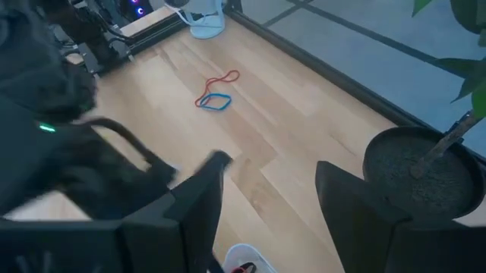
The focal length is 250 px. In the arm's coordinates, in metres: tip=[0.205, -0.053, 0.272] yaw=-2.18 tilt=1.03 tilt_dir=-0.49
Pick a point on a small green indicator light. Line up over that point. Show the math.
Small green indicator light: at (48, 129)
Spot straight below the gripper: (289, 272)
Gap right in the image ≈ -0.128 m
Gap up in the image ≈ 0.038 m
Image right, in the arm's axes = (cos(yaw), sin(yaw)) = (cos(-2.18), sin(-2.18)) = (-0.572, -0.820)
Image up, in the arm's axes = (-sin(yaw), cos(yaw)) = (0.820, -0.572)
Move = gap right × image right + gap up × image up = -0.128 × (-0.572, -0.820) + 0.038 × (0.820, -0.572) = (0.104, 0.083) m
Target = tip + move = (0.205, -0.053) + (0.104, 0.083) = (0.309, 0.030) m
Length of the move = √(0.104² + 0.083²) = 0.133 m
Lined up already (within 0.02 m)? 0.133 ≥ 0.02, so no
